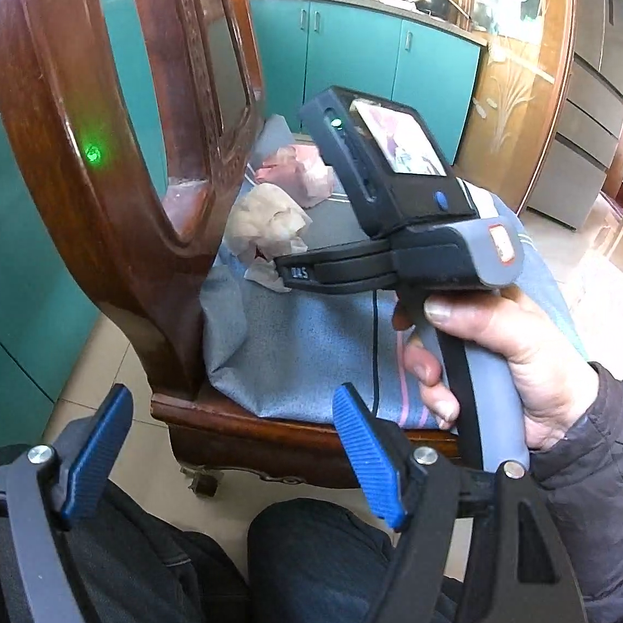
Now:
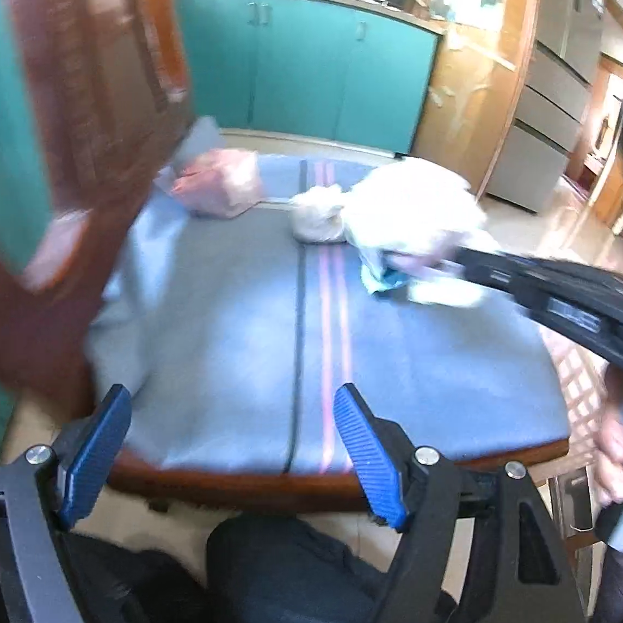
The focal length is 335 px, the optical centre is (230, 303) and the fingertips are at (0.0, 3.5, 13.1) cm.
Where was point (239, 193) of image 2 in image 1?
[316, 186]
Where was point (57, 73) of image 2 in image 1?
[186, 58]
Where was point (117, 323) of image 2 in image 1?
[221, 287]
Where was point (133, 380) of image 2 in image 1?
[235, 338]
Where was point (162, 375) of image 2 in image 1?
[257, 337]
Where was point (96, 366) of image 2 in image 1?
[206, 321]
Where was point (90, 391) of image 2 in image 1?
[200, 344]
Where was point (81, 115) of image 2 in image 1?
[202, 99]
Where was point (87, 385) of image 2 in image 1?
[196, 338]
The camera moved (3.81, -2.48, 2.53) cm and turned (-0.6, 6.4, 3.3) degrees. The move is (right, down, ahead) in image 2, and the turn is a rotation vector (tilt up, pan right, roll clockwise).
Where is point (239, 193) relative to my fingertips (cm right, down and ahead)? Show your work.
In image 1: (316, 186)
Lens distortion: too large to triangulate
Estimated depth ~ 31.9 cm
Right of the camera ~ 0.9 cm
Down from the camera ~ -10.8 cm
From the fingertips = (right, down, depth) - fingertips = (0.9, -10.8, 31.9) - (0.0, 3.5, 13.1) = (0.9, -14.3, 18.8) cm
Would closing now pinch that exact spot? no
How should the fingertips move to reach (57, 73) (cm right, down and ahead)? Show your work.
In image 1: (186, 58)
Lens distortion: too large to triangulate
Estimated depth ~ 12.6 cm
Right of the camera ~ -8.9 cm
Down from the camera ~ -11.9 cm
From the fingertips = (right, down, depth) - fingertips = (-8.9, -11.9, 12.6) - (0.0, 3.5, 13.1) = (-8.9, -15.4, -0.5) cm
Would closing now pinch that exact spot? no
